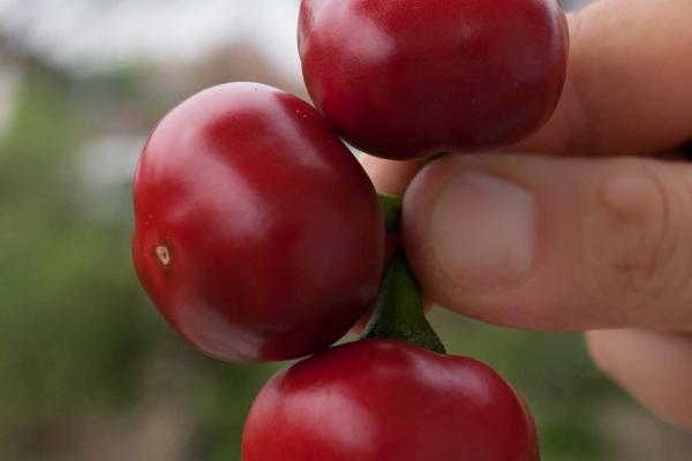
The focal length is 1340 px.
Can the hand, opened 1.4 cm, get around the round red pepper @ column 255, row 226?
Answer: no
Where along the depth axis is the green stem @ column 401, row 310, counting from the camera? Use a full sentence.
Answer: The estimated depth of the green stem @ column 401, row 310 from the camera is 16.6 cm.
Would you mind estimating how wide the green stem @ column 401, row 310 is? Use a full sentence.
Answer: The breadth of the green stem @ column 401, row 310 is about 0.8 cm.
